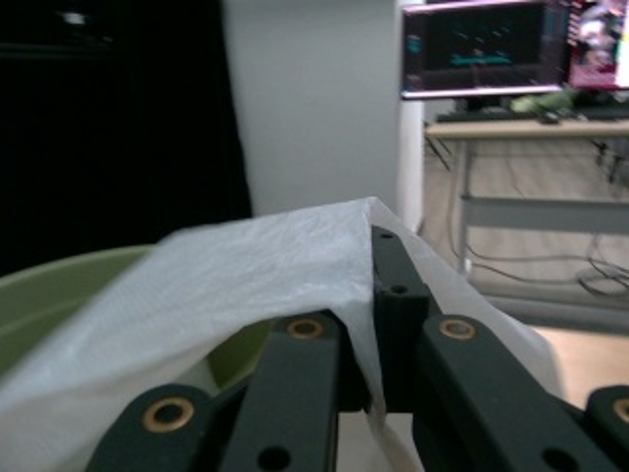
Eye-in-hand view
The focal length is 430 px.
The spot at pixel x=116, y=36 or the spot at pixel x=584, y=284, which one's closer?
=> the spot at pixel x=116, y=36
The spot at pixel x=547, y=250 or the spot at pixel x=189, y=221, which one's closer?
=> the spot at pixel x=189, y=221
